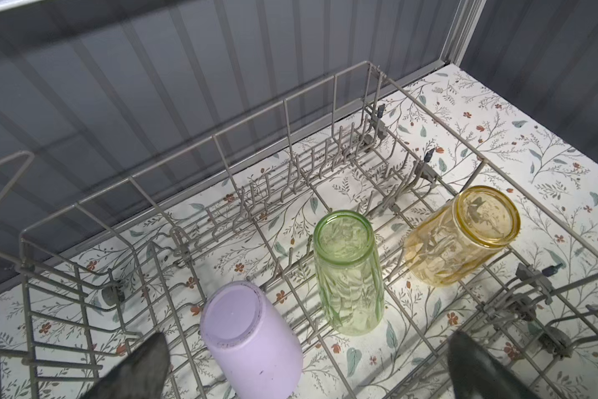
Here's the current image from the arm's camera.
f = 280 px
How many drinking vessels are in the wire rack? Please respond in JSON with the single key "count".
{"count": 3}
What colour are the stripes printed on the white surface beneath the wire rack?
The white surface beneath the rack is not printed with stripes; it has a pattern of leaves and flowers.
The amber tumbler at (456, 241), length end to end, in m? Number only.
0.141
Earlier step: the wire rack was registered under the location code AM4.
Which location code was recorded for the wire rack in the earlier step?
The location code recorded for the wire rack was AM4.
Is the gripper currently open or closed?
The gripper is open, as its two dark fingers are visibly apart at the lower edge of the photo.
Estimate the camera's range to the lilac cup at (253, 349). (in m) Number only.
0.237
